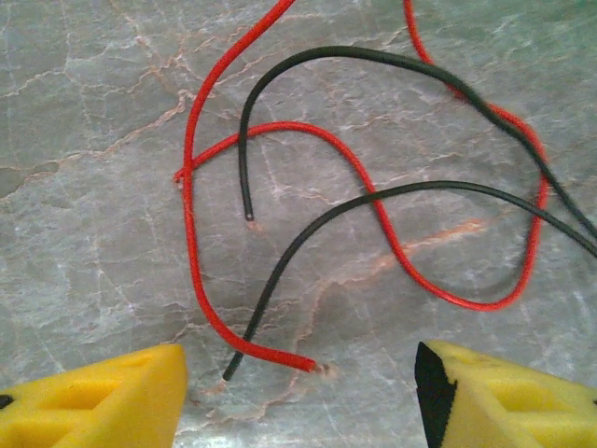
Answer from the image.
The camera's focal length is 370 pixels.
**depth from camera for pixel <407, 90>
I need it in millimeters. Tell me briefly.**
Looking through the camera, pixel <407, 90> is about 159mm away.

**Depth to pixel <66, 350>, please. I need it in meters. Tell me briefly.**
The depth of pixel <66, 350> is 0.133m.

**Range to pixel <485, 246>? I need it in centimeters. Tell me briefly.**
From where the picture was taken, pixel <485, 246> is about 15.6cm away.

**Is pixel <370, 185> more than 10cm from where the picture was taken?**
Yes.

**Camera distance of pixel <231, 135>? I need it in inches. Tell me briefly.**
Pixel <231, 135> sits 5.7in from the camera.

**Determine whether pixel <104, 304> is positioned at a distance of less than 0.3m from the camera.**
Yes.

